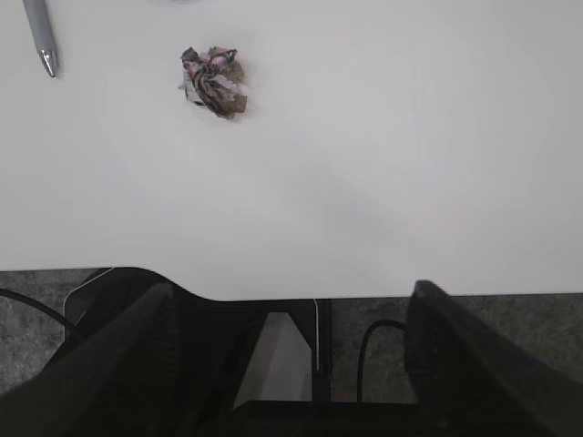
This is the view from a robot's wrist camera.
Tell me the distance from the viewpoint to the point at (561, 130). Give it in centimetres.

27.1 cm

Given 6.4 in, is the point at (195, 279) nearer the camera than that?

nope

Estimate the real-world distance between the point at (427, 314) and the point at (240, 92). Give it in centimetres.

21.6 cm

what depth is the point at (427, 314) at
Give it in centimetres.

10.1 cm

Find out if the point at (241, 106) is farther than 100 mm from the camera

yep

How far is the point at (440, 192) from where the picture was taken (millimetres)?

278 mm

